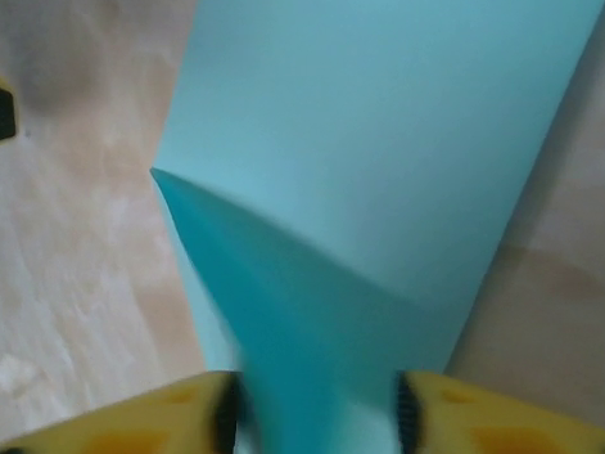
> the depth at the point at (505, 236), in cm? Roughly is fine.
9
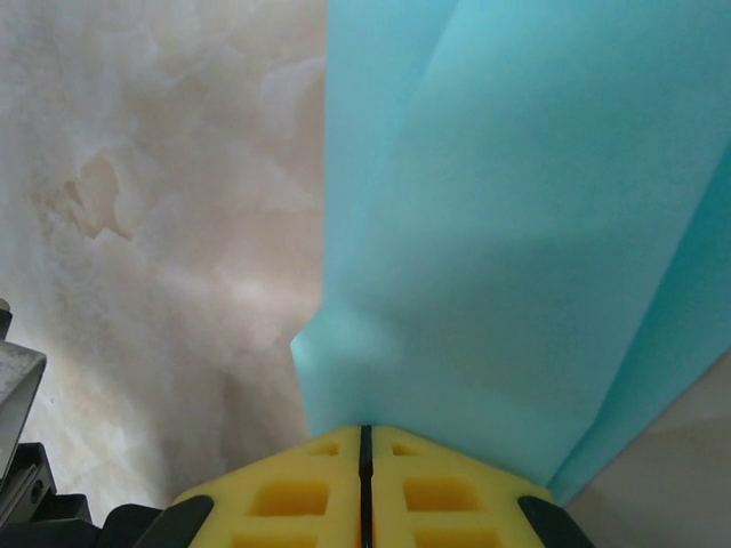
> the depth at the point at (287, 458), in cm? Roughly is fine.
8
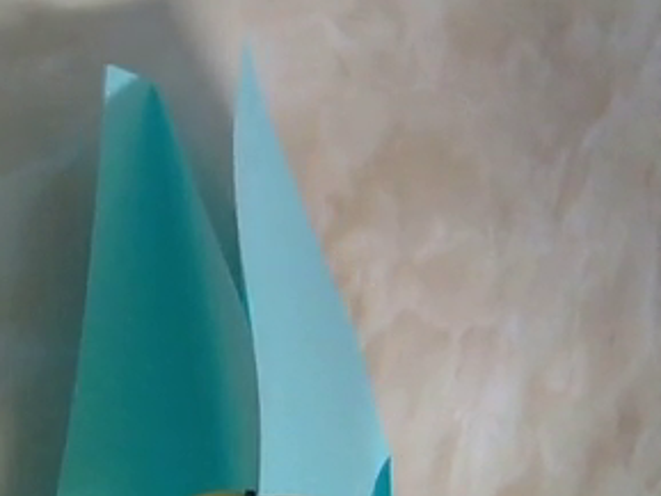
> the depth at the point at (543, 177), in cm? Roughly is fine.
24
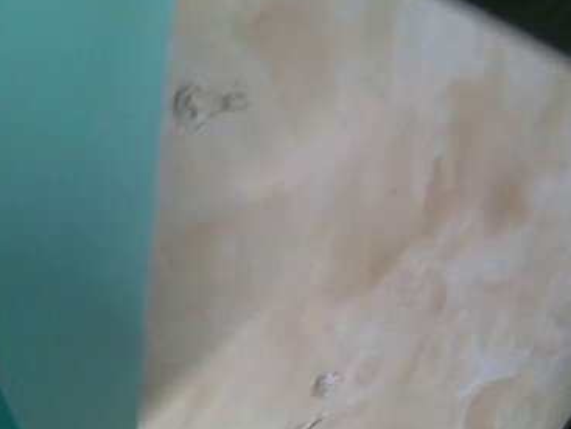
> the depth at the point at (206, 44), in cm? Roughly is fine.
10
